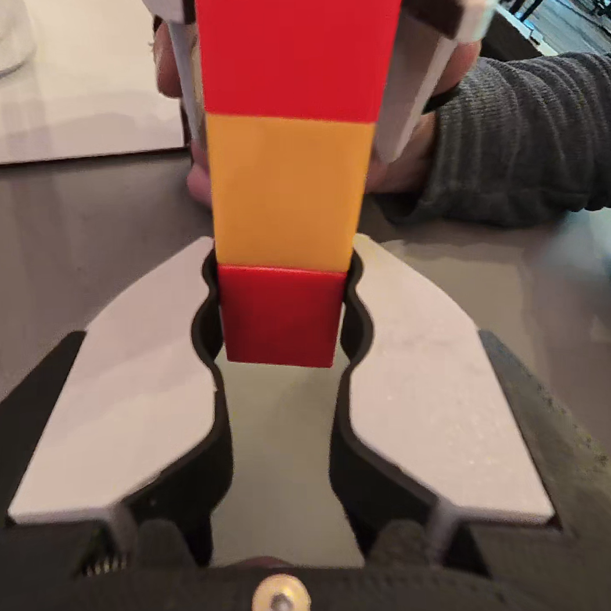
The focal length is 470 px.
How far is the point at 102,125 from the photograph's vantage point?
20.9cm

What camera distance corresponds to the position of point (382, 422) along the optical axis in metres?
0.07

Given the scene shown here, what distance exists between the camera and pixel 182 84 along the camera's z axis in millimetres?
121

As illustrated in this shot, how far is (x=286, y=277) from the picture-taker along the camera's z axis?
110mm

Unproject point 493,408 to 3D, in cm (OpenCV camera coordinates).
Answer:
(3.0, 1.6, 7.9)

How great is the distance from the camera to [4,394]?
145 millimetres

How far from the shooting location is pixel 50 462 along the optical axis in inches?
2.64

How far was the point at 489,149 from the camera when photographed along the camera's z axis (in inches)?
11.44

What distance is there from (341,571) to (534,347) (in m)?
0.28

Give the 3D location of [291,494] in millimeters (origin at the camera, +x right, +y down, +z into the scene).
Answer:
(-6, 70, 179)

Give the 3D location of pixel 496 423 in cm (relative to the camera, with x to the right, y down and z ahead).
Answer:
(3.0, 1.8, 7.6)

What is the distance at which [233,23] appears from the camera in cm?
7.1

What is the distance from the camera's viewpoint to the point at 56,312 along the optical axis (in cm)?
16.5
